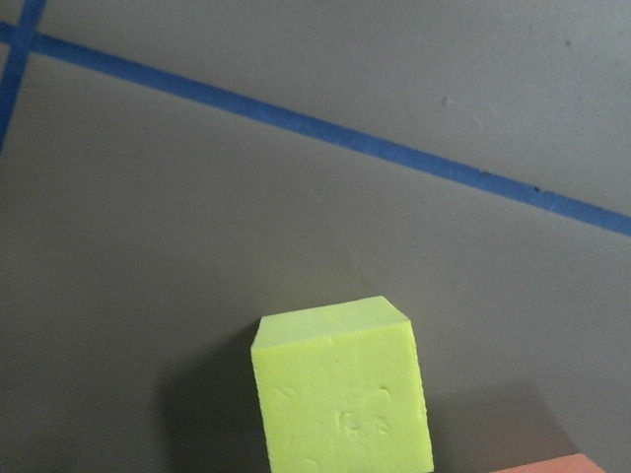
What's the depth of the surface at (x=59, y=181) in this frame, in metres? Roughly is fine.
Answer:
0.22
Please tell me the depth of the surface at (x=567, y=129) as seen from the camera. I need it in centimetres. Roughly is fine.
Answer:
24
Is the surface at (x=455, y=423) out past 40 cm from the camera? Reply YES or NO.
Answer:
NO
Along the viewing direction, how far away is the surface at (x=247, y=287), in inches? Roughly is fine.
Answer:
9
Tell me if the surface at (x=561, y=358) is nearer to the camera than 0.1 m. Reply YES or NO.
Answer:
NO
